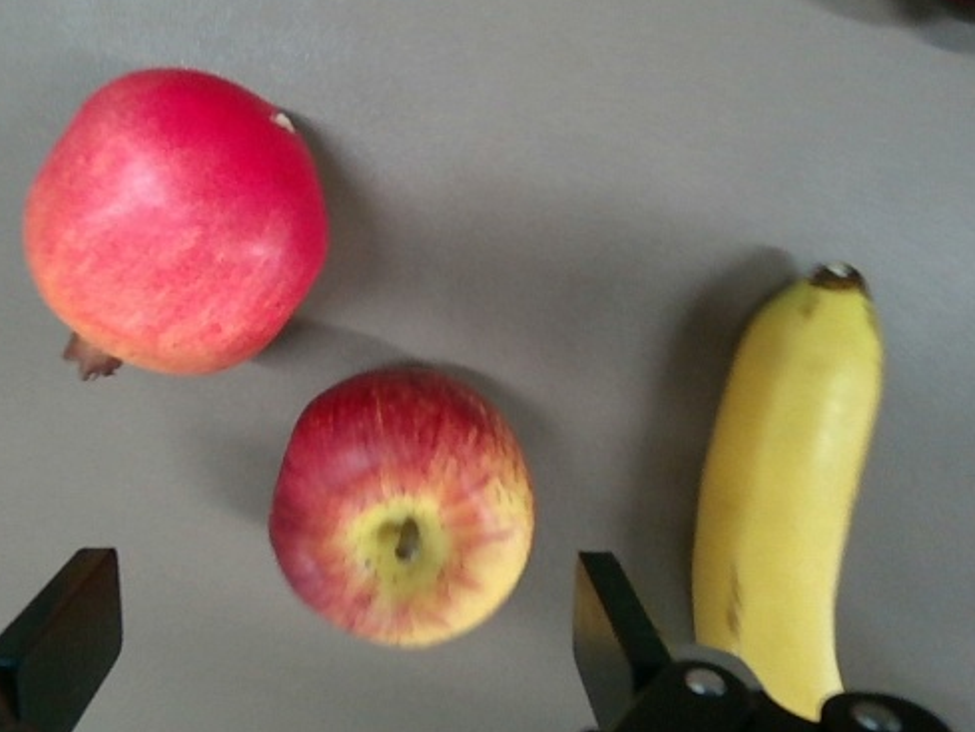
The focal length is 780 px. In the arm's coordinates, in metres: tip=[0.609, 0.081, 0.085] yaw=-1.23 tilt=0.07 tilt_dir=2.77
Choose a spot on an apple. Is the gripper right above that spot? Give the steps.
Apple: pixel (401, 505)
Spot straight below the gripper: (360, 529)
Offset right in the picture ≈ 0.011 m
Offset up in the picture ≈ 0.006 m
Picture right, in the arm's axes = (cos(yaw), sin(yaw)) = (cos(-1.23), sin(-1.23)) = (0.334, -0.942)
Picture up, in the arm's axes = (-sin(yaw), cos(yaw)) = (0.942, 0.334)
Move = offset right × picture right + offset up × picture up = 0.011 × (0.334, -0.942) + 0.006 × (0.942, 0.334) = (0.009, -0.008) m
New position = tip + move = (0.609, 0.081) + (0.009, -0.008) = (0.618, 0.073) m
Length of the move = √(0.009² + (-0.008)²) = 0.012 m
Lined up (within 0.02 m)? 0.012 < 0.02, so yes
